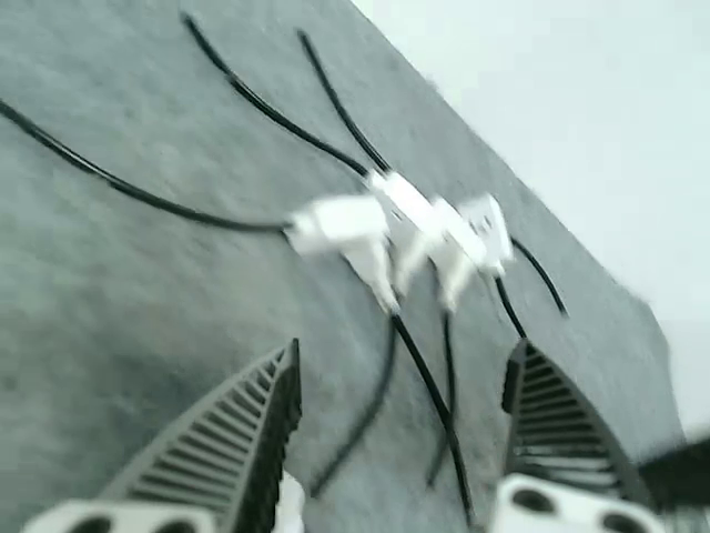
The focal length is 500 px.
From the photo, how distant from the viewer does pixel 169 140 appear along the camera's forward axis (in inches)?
8.78

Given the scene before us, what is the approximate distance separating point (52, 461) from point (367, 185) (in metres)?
0.211

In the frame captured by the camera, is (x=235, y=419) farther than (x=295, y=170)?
No

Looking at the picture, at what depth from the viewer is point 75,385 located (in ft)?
0.521

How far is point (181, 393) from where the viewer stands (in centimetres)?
18.2

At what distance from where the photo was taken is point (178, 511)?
0.235ft

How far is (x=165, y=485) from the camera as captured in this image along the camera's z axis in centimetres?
7.9

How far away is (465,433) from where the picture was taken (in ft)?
0.978

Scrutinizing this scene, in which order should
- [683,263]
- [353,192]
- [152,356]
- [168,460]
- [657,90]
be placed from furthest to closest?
[683,263] > [657,90] > [353,192] > [152,356] > [168,460]

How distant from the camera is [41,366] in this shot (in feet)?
0.506

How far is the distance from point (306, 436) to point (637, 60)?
0.430 m

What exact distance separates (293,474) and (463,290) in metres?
0.203

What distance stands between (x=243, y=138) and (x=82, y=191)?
95 millimetres

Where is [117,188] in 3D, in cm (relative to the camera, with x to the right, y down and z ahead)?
(-9.0, -3.0, 19.1)

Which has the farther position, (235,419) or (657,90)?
(657,90)

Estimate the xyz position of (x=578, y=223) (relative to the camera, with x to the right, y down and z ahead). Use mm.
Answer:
(266, -51, 591)

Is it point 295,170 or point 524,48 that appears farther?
point 524,48

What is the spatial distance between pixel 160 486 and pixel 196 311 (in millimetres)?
125

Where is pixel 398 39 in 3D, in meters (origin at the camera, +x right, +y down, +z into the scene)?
(0.040, -0.199, 0.439)

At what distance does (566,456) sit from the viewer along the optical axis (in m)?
0.088

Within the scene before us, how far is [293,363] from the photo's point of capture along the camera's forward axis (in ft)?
0.367

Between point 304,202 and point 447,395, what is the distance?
0.142m

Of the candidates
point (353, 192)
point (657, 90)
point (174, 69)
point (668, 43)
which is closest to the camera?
point (174, 69)
